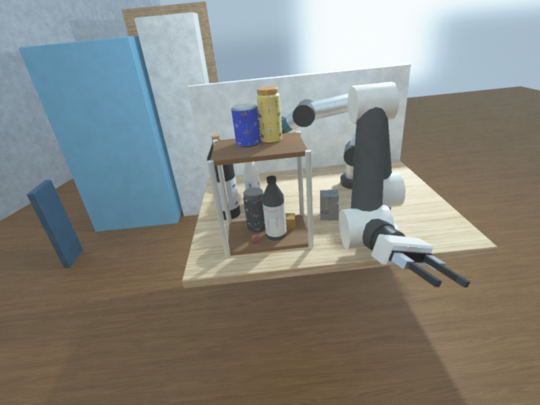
Along the viewing direction, how far away is the bottle at x=274, y=210? [cm] No need to be exact. Don't use digits.

Ninety-eight centimetres.

What is the Euclidean distance between the bottle at x=274, y=210 and the can at x=246, y=125? [cm] No need to be exact. Don't use digits.

Twenty-seven centimetres.

Of point x=250, y=179 and the jar at x=269, y=114, which one is farther from the camera?

Point x=250, y=179.

So how far is point x=348, y=192 from the jar at x=269, y=114? [cm] No need to be exact. Don't use digits.

Fifty-six centimetres.

